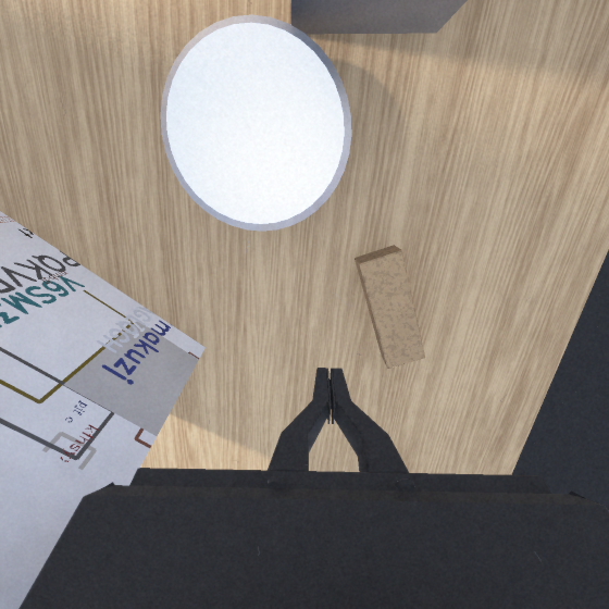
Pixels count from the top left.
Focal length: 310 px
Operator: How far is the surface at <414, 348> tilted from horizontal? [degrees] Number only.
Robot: 0
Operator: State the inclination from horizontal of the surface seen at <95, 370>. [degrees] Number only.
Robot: 90
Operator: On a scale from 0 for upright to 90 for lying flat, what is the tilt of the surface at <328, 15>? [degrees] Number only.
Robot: 0
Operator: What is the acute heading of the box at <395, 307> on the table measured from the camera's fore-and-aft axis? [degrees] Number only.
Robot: 14
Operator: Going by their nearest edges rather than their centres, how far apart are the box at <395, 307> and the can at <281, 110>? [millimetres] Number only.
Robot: 40
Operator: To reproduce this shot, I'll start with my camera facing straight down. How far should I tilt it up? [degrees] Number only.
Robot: 21
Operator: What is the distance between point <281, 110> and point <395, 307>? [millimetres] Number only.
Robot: 119
